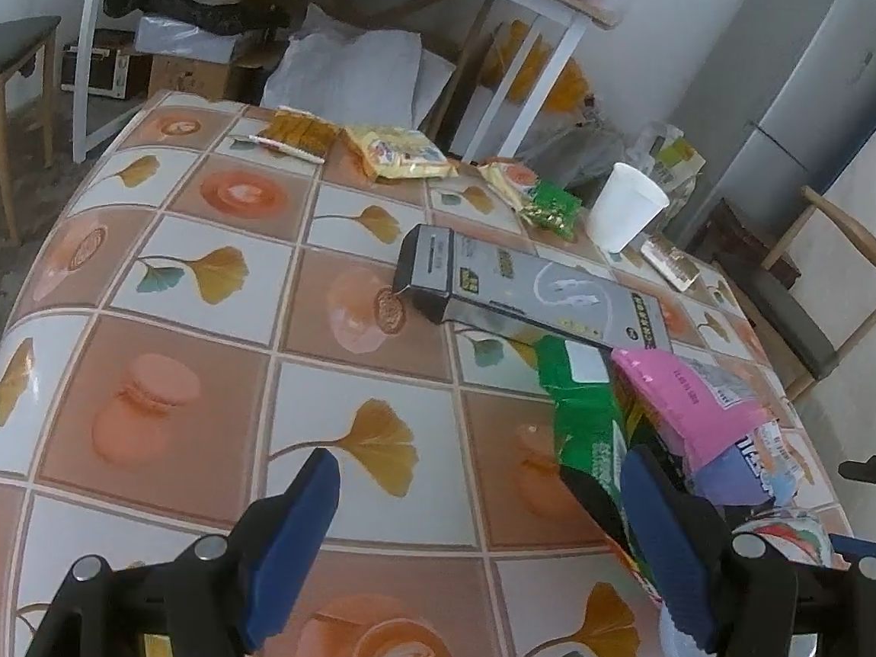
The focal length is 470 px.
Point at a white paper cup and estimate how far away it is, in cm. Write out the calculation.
Pixel: (624, 206)
Edge pixels: (601, 189), (642, 231)
Span in pixels = √((642 − 601)² + (231 − 189)²) = 59 px
Physical span ≈ 6.4 cm
Distance = focal length × physical span / span in pixels = 470 × 6.4 / 59 = 51.0 cm
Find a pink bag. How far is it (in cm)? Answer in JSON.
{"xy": [684, 401], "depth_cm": 23.9}
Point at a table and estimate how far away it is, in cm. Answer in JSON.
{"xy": [189, 325], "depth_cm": 20.2}
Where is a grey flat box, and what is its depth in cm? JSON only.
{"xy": [524, 286], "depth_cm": 31.4}
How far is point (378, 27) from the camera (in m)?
1.302
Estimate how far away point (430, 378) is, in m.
0.255
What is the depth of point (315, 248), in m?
0.290
